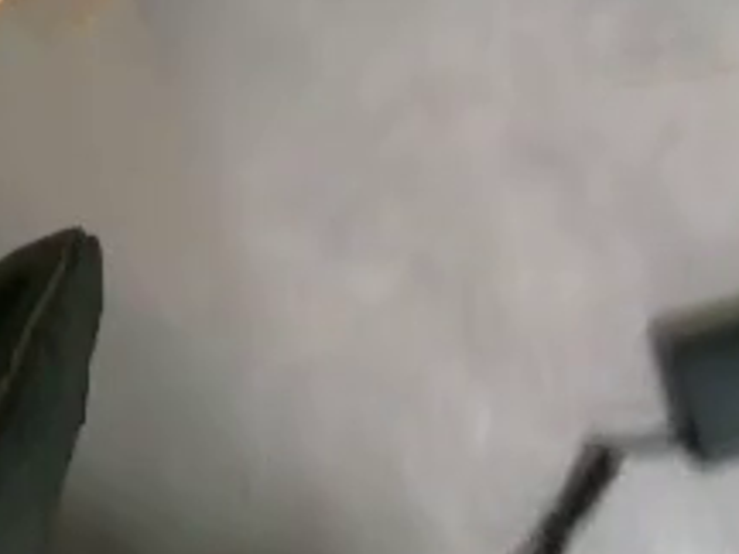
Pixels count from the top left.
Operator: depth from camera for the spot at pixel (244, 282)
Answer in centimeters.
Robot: 81.1 cm
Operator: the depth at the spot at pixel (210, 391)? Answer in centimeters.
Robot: 80.4 cm
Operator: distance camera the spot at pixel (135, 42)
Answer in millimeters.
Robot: 829 mm
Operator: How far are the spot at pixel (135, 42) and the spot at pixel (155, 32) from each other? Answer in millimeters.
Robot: 17 mm
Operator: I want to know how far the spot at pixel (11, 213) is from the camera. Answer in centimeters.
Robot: 81.9 cm
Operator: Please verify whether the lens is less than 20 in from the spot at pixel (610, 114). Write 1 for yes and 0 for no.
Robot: 0
